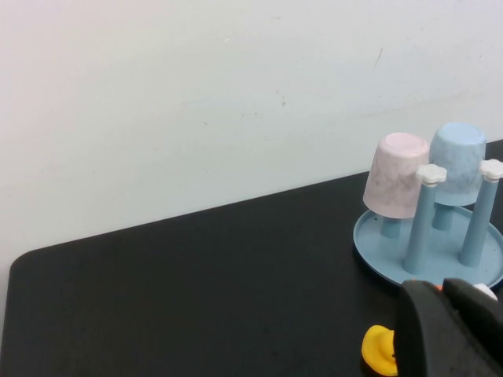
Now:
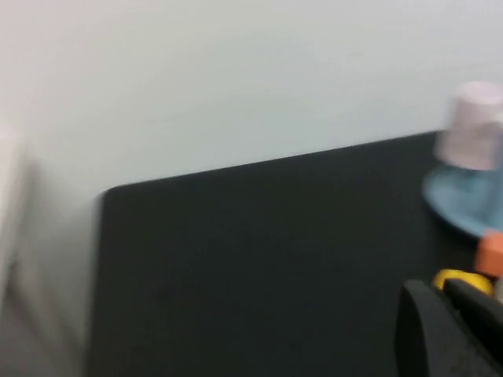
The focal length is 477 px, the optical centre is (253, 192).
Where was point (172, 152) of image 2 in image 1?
[94, 209]
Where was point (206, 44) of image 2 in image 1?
[125, 99]
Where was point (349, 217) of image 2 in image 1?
[280, 271]
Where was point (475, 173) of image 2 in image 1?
[397, 220]
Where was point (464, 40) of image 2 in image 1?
[381, 87]
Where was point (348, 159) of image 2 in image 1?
[278, 206]
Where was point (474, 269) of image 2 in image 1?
hidden
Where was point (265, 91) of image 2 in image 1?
[190, 142]
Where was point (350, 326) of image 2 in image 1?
out of view
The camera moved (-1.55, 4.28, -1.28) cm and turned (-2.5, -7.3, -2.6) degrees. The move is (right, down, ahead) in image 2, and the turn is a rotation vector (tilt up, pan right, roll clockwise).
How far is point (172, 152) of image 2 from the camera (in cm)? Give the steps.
Match in image 1: (94, 209)
Lens distortion: small
Corrected for the turn = (94, 209) rotated by (2.5, 7.3, 2.6) degrees = (159, 182)
Shift in y = 182 - 152 = 30 px
Pixels from centre = 182 - 192 = -10 px
Depth = (focal length · move down - pixels from centre · move ahead) / shift = (477 · 4.28 - (-10) · (-1.28)) / 30 = (2041.56 - 12.8) / 30 = 2028.76 / 30 = 67.6 cm
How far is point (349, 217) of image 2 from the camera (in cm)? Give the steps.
Match in image 1: (280, 271)
Lens distortion: small
Corrected for the turn = (280, 271) rotated by (2.5, 7.3, 2.6) degrees = (338, 253)
Shift in y = 253 - 217 = 36 px
Pixels from centre = 253 - 192 = 61 px
Depth = (focal length · move down - pixels from centre · move ahead) / shift = (477 · 4.28 - 61 · (-1.28)) / 36 = (2041.56 - (-78.08)) / 36 = 2119.64 / 36 = 58.9 cm
